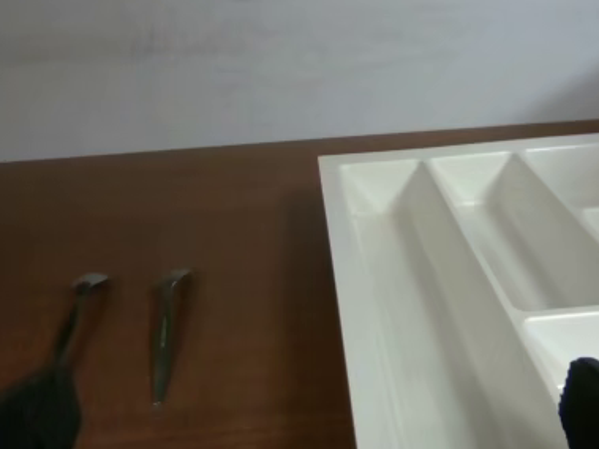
In terms of distance to the camera, between pixel (x=43, y=105) and pixel (x=160, y=215) the larger belongs to pixel (x=43, y=105).
Measured from the camera, pixel (x=533, y=446) is 246 millimetres away.
Between pixel (x=24, y=261) and pixel (x=312, y=403), the one that comes first in depth is pixel (x=312, y=403).
